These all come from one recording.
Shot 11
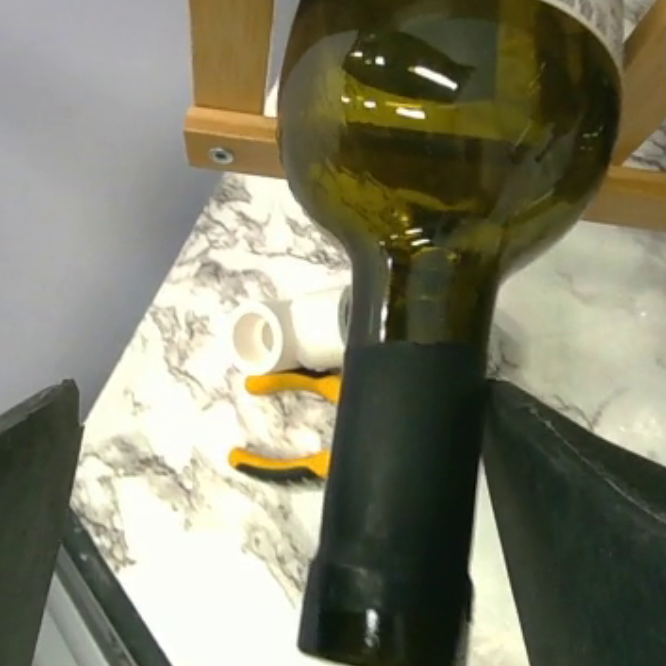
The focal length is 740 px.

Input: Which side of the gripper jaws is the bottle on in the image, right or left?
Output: Right
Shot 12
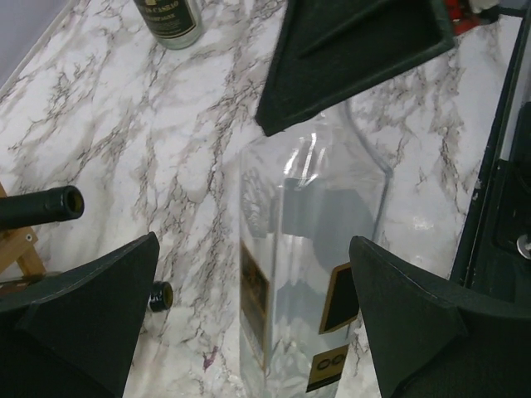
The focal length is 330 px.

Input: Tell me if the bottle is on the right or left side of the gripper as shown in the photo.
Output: Left
